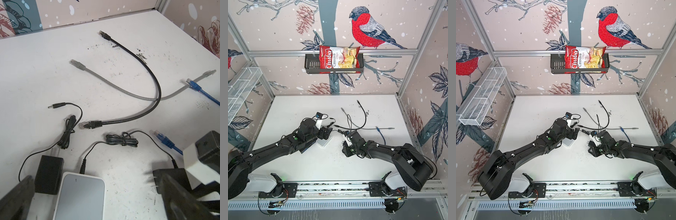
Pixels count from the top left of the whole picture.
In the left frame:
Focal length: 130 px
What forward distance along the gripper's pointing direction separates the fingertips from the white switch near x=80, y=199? About 0.052 m.
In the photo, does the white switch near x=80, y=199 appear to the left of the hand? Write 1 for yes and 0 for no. 1
